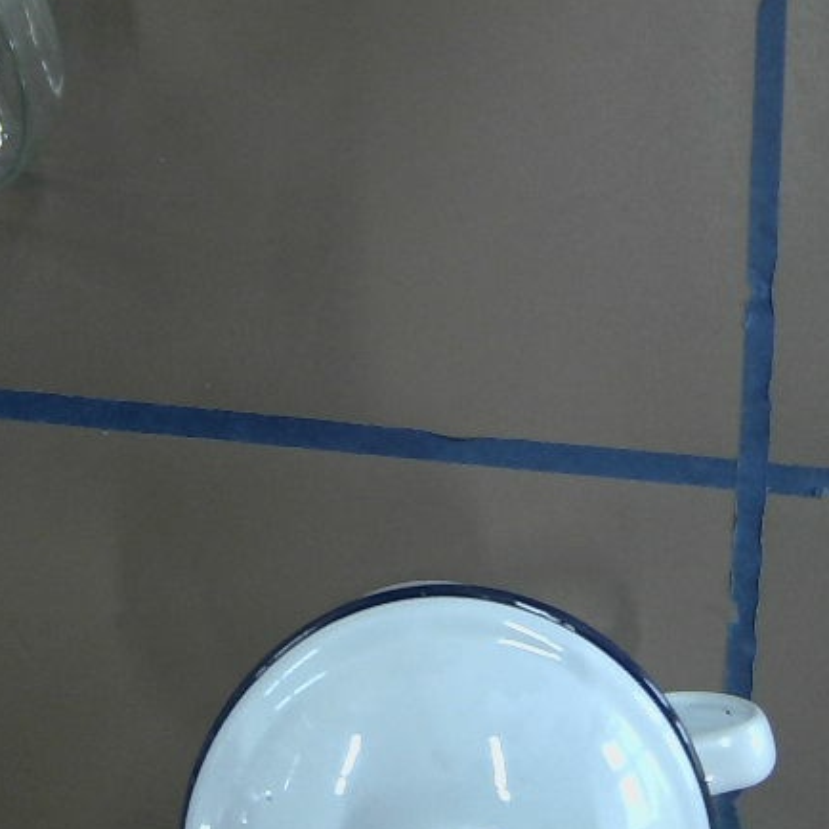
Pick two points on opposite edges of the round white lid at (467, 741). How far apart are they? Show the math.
Physical span ≈ 13.6 cm
Edges: (209, 741), (772, 741)
Apparent span = 772 - 209 = 563 px
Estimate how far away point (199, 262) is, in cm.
29.5
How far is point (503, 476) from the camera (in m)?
0.288
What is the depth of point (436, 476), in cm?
28.9
